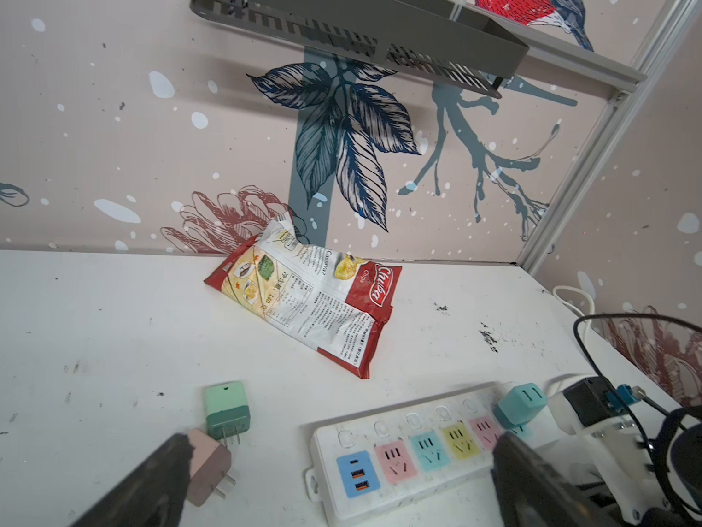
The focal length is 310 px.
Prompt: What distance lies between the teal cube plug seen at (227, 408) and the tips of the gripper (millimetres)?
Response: Around 263 millimetres.

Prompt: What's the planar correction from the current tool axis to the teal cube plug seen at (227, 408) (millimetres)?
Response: Left by 112 millimetres and down by 172 millimetres.

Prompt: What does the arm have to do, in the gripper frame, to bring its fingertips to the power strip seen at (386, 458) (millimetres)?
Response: Right by 49 millimetres, down by 207 millimetres and forward by 136 millimetres.

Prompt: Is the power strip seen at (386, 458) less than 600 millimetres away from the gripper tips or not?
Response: Yep.

